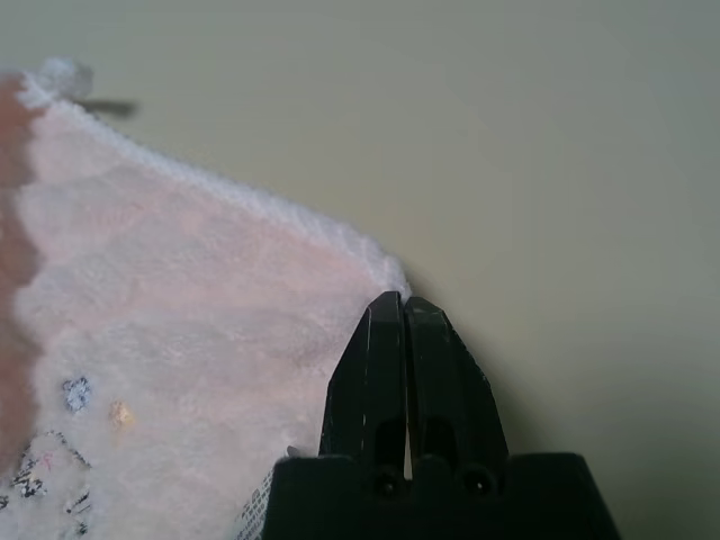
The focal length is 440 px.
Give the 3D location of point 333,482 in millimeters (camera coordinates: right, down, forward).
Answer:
(-3, 29, 61)

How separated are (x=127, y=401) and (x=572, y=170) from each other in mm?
175

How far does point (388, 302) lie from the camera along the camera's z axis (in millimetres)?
122

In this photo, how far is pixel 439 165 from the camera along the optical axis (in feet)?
0.592

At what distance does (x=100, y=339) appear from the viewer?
14.2cm

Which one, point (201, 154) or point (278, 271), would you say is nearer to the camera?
point (278, 271)

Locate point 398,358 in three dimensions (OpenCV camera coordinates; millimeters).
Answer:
(9, 19, 97)

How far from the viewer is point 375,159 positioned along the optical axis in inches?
7.35

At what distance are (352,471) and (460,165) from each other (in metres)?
0.143

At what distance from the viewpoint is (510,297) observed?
0.147 meters

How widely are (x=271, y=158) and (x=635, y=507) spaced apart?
0.175 m

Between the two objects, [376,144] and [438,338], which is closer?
[438,338]

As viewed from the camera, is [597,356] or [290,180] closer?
[597,356]

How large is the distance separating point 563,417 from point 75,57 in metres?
0.314

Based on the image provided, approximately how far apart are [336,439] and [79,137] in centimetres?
18.8

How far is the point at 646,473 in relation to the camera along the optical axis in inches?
4.60

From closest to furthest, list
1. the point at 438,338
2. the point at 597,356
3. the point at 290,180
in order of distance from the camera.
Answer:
the point at 438,338 < the point at 597,356 < the point at 290,180

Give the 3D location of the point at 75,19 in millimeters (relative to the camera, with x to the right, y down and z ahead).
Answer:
(-185, -166, 288)

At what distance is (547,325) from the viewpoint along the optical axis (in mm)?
140

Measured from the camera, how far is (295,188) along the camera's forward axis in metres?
0.184

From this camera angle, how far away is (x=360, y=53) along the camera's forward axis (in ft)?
0.745

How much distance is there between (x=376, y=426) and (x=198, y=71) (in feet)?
0.742

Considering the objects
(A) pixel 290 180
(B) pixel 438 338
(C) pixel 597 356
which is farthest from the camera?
(A) pixel 290 180
